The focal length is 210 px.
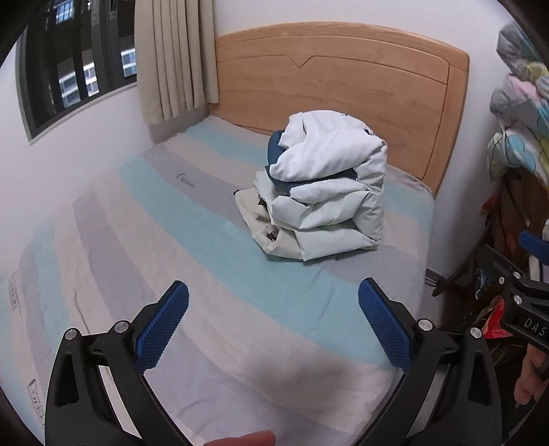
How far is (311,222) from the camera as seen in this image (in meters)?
0.436

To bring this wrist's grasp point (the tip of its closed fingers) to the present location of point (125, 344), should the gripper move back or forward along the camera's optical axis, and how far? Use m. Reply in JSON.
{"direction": "back", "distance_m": 0.075}

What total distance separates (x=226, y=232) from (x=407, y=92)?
32.08 inches

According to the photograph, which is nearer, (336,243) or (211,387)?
(211,387)

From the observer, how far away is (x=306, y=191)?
406 millimetres

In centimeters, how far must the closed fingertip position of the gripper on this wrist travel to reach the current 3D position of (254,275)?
37.8

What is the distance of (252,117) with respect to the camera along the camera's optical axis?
3.541ft

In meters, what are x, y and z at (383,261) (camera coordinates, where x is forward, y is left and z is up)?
(0.485, -0.278, -0.093)

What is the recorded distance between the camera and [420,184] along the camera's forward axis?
69.8 cm

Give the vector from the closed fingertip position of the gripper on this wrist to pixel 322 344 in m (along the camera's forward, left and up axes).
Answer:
(0.239, -0.097, -0.204)

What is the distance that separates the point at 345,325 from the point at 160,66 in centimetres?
128.9

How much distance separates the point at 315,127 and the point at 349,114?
0.380 meters

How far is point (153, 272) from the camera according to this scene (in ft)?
1.618

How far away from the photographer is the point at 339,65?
2.087 feet

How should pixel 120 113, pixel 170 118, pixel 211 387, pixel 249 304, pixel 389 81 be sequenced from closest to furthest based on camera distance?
pixel 211 387
pixel 249 304
pixel 389 81
pixel 120 113
pixel 170 118

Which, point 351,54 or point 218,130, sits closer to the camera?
point 351,54

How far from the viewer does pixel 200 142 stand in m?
1.030

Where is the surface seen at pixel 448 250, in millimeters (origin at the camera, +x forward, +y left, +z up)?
(861, -955, -136)

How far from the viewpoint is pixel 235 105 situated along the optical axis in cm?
109.3

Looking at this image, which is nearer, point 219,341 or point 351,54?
point 219,341

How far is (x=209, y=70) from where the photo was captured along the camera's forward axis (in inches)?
38.38

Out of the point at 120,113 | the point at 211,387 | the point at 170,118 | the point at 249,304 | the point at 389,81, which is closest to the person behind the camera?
the point at 211,387

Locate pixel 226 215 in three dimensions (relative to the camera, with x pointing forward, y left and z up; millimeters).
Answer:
(649, 149, 32)

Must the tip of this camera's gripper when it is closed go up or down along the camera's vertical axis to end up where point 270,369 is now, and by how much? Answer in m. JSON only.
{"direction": "down", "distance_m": 0.243}

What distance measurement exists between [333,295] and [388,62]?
0.814m

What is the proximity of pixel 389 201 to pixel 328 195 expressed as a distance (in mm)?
357

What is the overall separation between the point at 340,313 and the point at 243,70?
3.870 feet
